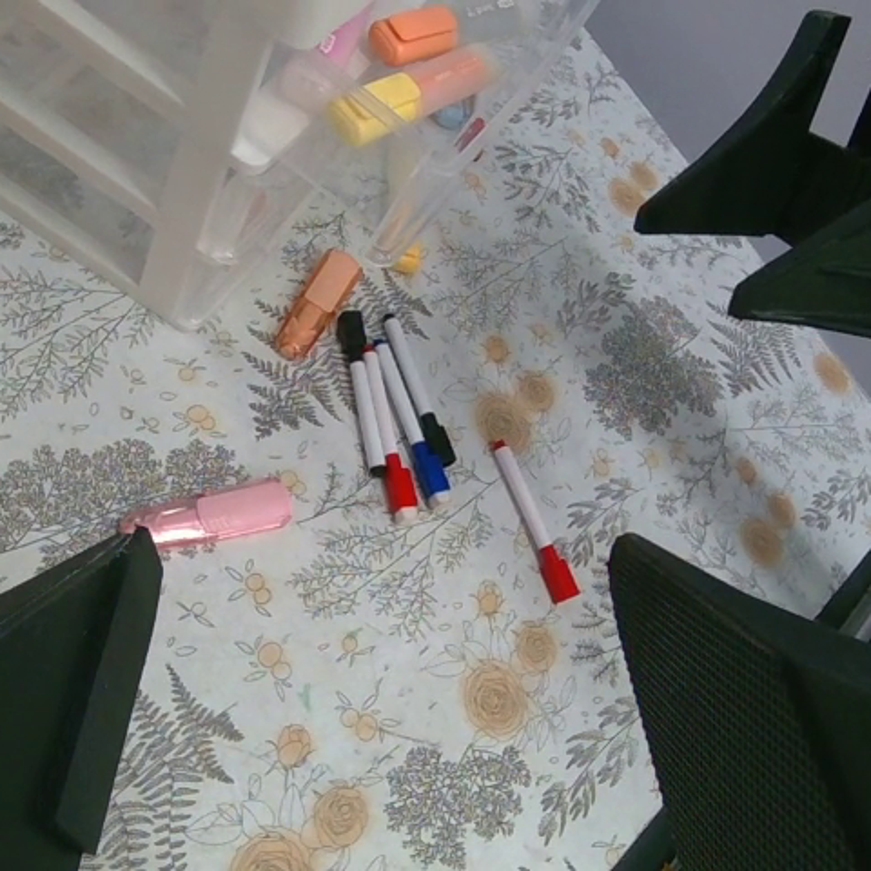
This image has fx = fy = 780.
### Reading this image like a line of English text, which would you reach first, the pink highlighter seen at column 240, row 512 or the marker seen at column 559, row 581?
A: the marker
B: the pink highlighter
B

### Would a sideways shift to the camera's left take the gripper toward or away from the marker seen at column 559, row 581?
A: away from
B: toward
A

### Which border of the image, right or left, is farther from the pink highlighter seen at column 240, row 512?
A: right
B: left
A

